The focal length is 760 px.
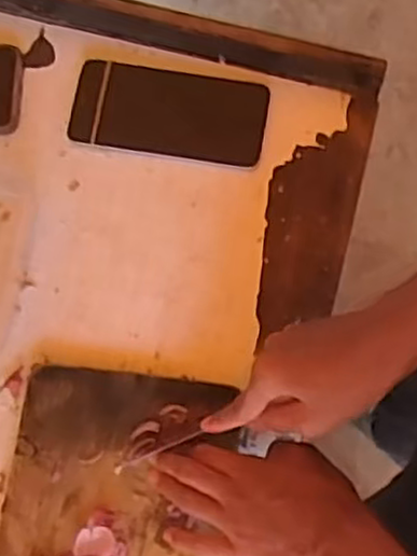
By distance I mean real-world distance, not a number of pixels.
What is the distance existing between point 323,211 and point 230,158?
0.090m

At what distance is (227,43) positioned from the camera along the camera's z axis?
0.640 m

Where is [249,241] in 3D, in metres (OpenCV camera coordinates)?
(0.034, -0.030, 0.626)

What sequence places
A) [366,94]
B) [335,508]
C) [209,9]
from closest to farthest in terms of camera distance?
[335,508]
[366,94]
[209,9]

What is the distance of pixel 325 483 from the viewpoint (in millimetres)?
501

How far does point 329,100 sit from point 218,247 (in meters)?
0.160

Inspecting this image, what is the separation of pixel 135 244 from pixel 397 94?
1.007 metres

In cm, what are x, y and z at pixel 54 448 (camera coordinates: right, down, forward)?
(-11.4, 12.8, 59.5)

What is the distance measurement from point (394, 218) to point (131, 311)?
3.157ft

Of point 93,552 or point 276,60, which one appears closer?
point 93,552

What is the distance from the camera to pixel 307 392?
0.488m

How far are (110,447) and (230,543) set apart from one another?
125 mm

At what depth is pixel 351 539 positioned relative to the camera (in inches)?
17.86

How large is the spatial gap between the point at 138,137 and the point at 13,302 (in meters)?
0.169

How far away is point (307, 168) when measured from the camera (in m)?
0.634

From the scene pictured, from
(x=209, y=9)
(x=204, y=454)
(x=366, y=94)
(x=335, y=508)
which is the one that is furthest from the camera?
(x=209, y=9)

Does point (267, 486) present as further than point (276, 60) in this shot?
No

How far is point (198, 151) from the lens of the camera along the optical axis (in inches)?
24.88

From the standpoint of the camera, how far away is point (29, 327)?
24.76 inches

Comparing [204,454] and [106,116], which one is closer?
[204,454]

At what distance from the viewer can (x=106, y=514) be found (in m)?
0.585

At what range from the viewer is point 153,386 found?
0.600m

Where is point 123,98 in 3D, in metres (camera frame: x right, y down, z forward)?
(-0.071, -0.152, 0.646)
